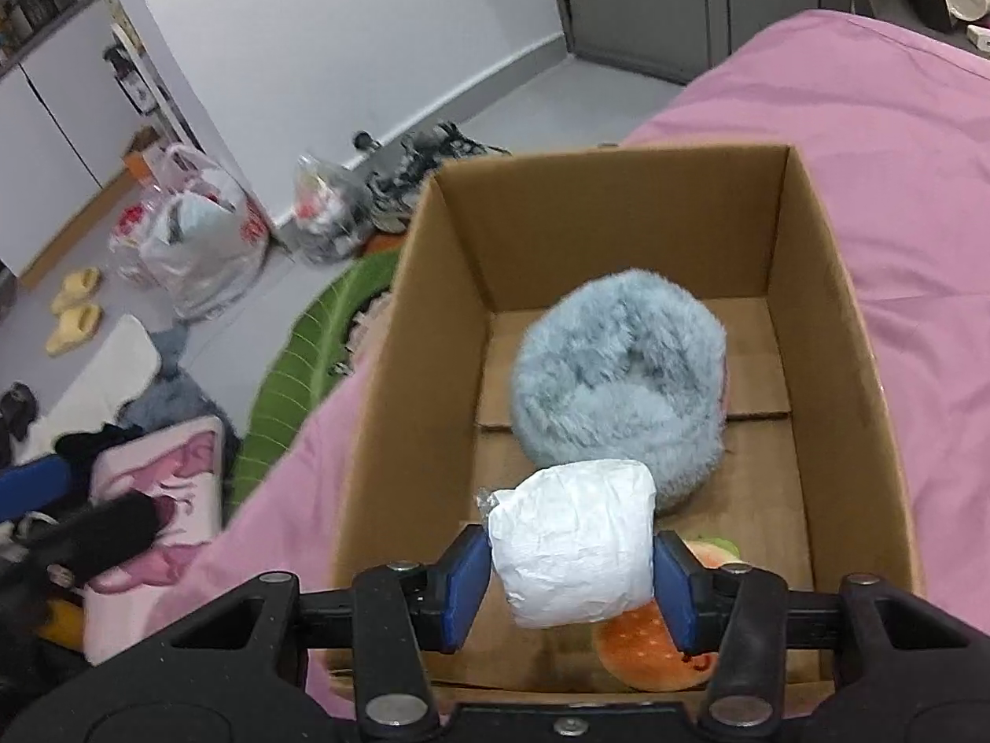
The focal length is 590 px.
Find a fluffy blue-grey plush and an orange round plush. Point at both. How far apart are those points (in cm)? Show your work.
Fluffy blue-grey plush: at (621, 373), depth: about 21.1 cm
Orange round plush: at (634, 646), depth: about 18.4 cm
Difference across the image: about 9.2 cm
Depth difference = 21.1 - 18.4 = 2.7 cm
Total distance = sqrt(difference across the image^2 + depth difference^2) = sqrt(9.2^2 + 2.7^2) = 9.6 cm
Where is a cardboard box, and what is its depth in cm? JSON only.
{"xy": [804, 490], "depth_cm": 23.1}
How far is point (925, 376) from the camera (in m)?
0.250
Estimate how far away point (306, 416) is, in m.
0.916
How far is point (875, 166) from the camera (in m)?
0.326
